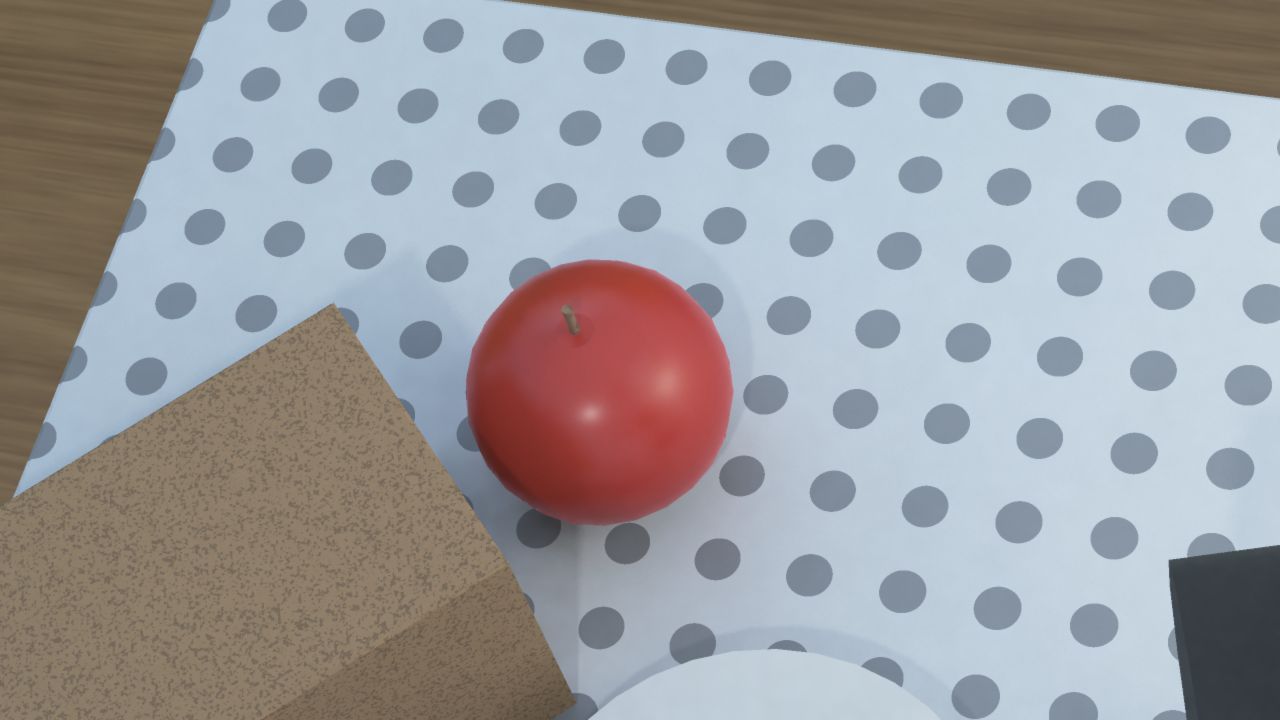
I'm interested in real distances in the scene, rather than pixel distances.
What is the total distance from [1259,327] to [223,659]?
0.899 ft

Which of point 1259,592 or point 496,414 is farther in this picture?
point 496,414

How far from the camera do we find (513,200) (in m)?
0.880

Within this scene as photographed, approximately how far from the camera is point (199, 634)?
0.740 m

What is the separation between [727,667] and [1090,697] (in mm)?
87

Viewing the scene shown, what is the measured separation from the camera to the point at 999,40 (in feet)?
6.106

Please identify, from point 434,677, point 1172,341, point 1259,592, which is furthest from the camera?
point 1172,341

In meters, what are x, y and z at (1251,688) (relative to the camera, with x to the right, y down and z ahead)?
(0.109, 0.059, 0.583)

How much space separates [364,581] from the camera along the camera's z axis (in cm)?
73.9

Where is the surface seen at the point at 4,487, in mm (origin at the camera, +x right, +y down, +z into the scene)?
(-357, 72, 1833)

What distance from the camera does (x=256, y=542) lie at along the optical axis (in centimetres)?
74.9

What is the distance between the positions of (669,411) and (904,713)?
9.2cm

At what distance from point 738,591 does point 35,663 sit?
0.176m

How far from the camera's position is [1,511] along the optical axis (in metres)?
0.766

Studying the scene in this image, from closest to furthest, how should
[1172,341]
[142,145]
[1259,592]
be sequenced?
[1259,592], [1172,341], [142,145]

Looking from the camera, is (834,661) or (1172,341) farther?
(1172,341)

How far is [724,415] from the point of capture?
31.46 inches

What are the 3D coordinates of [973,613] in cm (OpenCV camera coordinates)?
(8.1, 6.2, 79.5)

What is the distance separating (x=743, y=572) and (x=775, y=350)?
0.064 metres

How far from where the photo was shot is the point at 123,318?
884mm

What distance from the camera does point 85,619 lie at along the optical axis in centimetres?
74.7

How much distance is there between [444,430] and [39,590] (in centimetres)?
13.4
